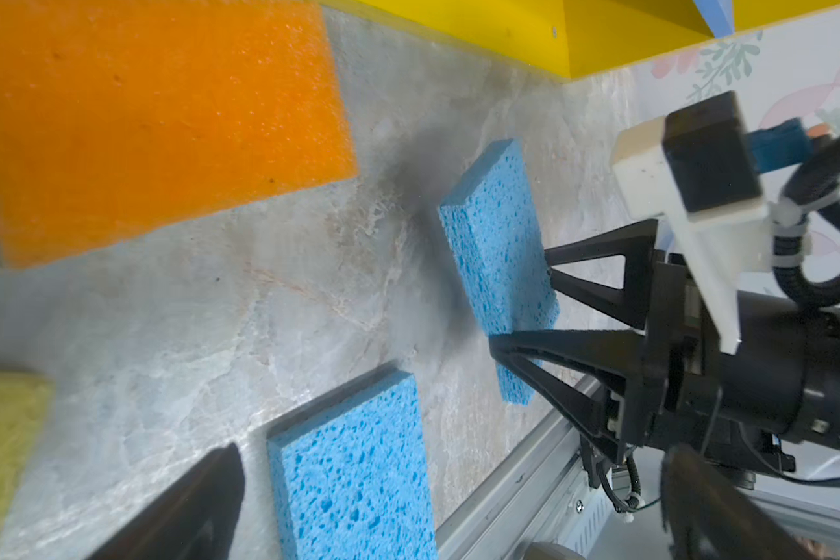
> Which way does the blue sponge at (358, 487) slide in the picture if it's pulled toward the orange sponge at (127, 102), left or right?
left
> If the blue sponge at (358, 487) and the orange sponge at (127, 102) swapped places, would the blue sponge at (358, 487) end up farther left in the picture?
yes
